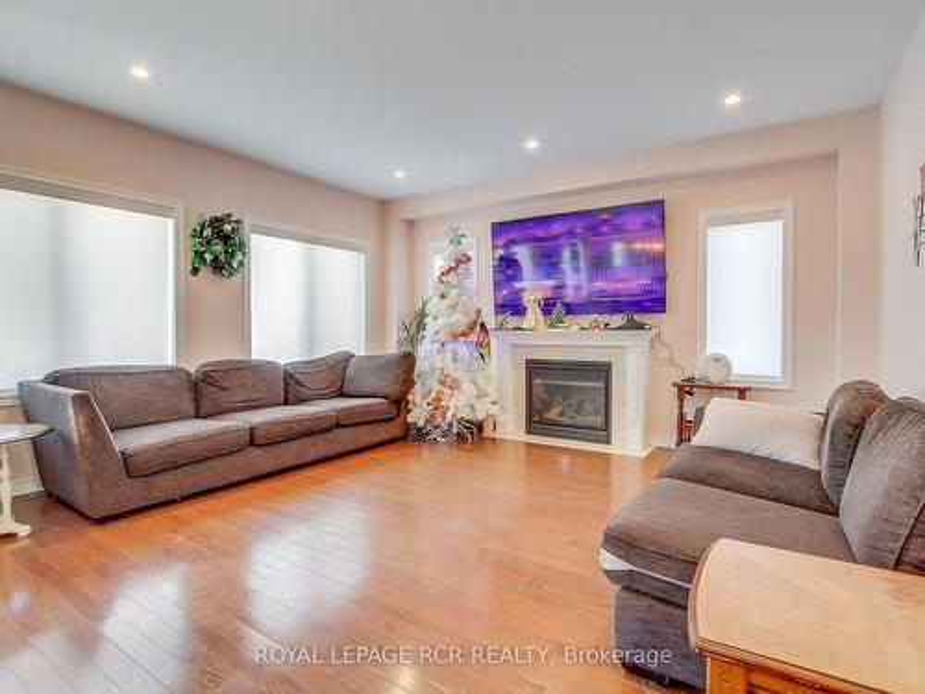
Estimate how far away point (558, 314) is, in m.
5.051
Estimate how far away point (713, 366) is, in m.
4.160
